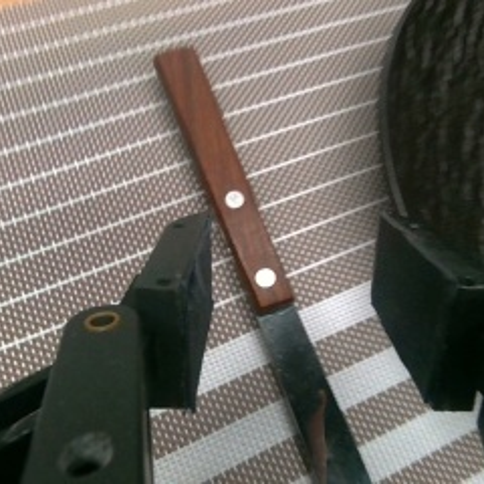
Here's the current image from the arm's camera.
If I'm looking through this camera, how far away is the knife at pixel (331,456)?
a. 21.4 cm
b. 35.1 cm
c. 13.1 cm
c.
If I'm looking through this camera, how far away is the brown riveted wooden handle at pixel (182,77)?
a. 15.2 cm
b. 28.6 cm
a.
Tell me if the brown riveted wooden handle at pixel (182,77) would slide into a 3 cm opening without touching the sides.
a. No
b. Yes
b.
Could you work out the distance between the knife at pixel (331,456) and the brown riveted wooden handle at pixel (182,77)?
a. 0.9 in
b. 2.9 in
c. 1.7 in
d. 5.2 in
d.
